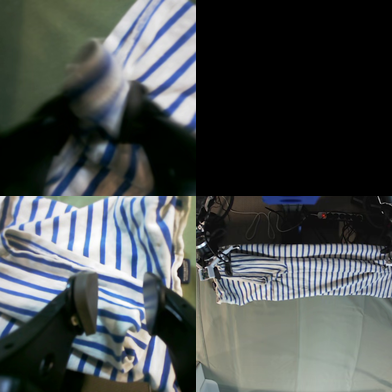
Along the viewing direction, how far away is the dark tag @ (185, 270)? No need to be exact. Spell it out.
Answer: one hundred seventy-one millimetres
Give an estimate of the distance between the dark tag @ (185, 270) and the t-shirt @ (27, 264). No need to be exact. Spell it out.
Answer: one hundred eighty-seven millimetres
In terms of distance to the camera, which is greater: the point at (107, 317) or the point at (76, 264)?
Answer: the point at (76, 264)
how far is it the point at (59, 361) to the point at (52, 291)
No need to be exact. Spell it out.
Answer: one hundred three millimetres
